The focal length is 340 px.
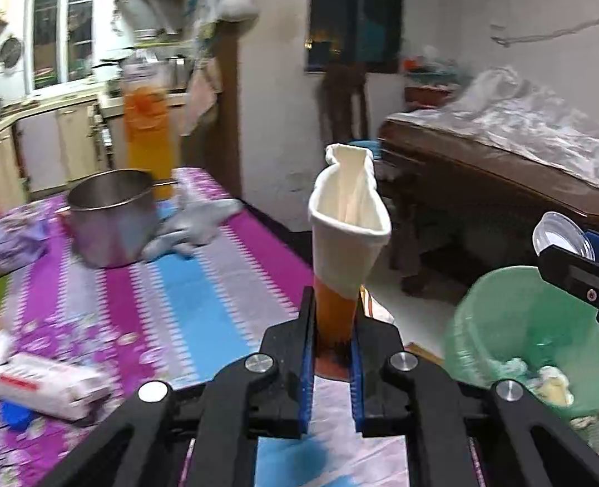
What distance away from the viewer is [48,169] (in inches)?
89.74

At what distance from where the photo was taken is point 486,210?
0.699 m

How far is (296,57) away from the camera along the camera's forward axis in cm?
141.8

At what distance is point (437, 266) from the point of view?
1.307 m

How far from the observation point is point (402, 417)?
0.066 m

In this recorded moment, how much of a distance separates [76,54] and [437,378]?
3.725 meters

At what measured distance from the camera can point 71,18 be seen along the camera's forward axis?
2.181 m

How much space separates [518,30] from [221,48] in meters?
1.568

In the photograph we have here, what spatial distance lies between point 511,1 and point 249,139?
5.388 ft

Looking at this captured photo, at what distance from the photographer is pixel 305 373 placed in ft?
0.265

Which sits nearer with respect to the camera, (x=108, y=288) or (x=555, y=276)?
(x=555, y=276)

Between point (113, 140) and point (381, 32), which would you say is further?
point (381, 32)

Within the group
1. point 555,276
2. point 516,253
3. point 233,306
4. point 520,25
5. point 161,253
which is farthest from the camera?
point 520,25

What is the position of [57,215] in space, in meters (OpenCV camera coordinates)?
(-0.383, -0.035, 0.436)

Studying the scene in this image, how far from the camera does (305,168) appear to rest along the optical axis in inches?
68.49

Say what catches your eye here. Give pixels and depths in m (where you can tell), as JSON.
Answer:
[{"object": "crumpled orange-and-cream paper bag", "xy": [348, 226], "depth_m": 0.071}, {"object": "steel pot", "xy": [112, 215], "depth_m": 0.365}, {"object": "tall orange bottle", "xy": [148, 126], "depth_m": 0.493}, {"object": "green lined trash bin", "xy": [524, 337], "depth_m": 0.418}, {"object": "table", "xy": [196, 293], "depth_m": 0.367}, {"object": "white carton", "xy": [51, 384]}]

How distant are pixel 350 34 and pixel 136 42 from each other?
84.49 inches

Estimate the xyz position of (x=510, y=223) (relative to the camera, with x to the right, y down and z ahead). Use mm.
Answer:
(470, -38, 657)
